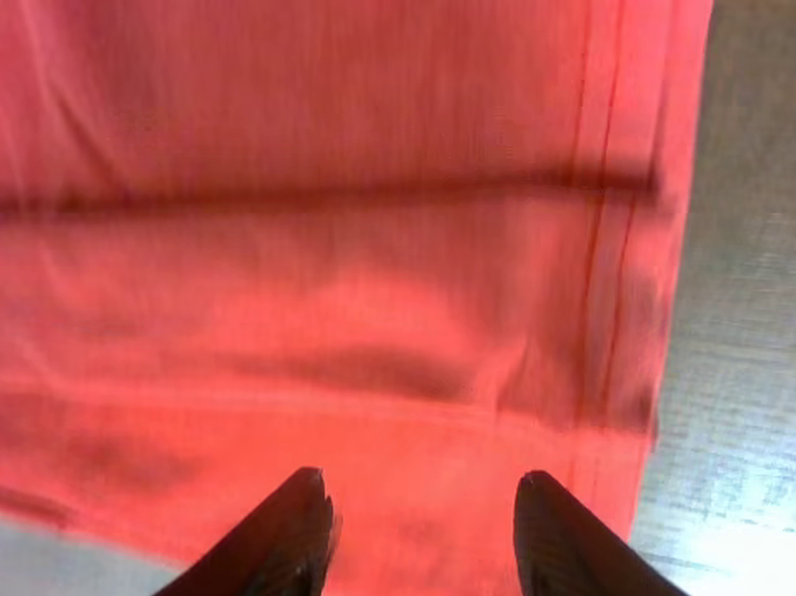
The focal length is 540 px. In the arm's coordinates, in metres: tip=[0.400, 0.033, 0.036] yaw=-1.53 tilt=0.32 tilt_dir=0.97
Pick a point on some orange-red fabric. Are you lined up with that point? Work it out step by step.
Orange-red fabric: pixel (288, 223)
Going straight down, the gripper lands at: (466, 395)
Error right in the image ≈ -0.048 m
Error up in the image ≈ 0.042 m
Image right, in the arm's axes = (cos(yaw), sin(yaw)) = (cos(-1.53), sin(-1.53)) = (0.041, -0.999)
Image up, in the arm's axes = (-sin(yaw), cos(yaw)) = (0.999, 0.041)
Move = error right × image right + error up × image up = -0.048 × (0.041, -0.999) + 0.042 × (0.999, 0.041) = (0.040, 0.050) m
Goal = tip + move = (0.400, 0.033) + (0.040, 0.050) = (0.440, 0.083) m
Distance to move = √(0.040² + 0.050²) = 0.064 m
Lined up (within 0.02 m)? 0.064 ≥ 0.02, so no
